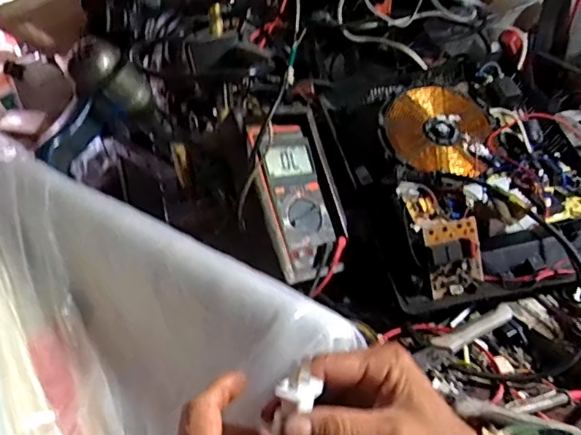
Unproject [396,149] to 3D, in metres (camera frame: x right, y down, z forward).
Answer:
(0.131, -0.083, 0.619)

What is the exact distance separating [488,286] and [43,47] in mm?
1551

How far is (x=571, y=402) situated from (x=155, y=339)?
0.370m

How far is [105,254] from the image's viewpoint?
1.453ft

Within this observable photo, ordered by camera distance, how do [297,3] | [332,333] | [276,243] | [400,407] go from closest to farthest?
[400,407], [332,333], [276,243], [297,3]

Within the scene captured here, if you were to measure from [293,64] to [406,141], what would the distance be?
1.055ft

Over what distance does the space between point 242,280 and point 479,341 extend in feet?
0.853

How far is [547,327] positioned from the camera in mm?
491

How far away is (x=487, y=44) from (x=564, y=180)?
0.427 m

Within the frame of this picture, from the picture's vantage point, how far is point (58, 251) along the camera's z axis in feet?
1.518

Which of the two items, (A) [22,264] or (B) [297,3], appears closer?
(A) [22,264]

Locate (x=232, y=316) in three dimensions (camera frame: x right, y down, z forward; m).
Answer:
(-0.043, 0.073, 0.374)

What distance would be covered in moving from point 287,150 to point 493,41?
538 mm

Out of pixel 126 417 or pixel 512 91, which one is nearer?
pixel 126 417

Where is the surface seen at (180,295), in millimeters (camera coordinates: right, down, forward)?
(-86, 62, 403)

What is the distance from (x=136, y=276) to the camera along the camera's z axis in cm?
42.7

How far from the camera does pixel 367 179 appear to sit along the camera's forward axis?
2.179 feet

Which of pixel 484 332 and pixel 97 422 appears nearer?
pixel 97 422

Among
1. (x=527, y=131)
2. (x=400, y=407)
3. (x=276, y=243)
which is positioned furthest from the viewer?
(x=527, y=131)

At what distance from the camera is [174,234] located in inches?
16.89

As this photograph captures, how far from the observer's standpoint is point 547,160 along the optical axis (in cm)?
60.6

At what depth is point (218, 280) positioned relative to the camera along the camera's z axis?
15.19 inches

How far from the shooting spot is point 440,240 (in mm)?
520
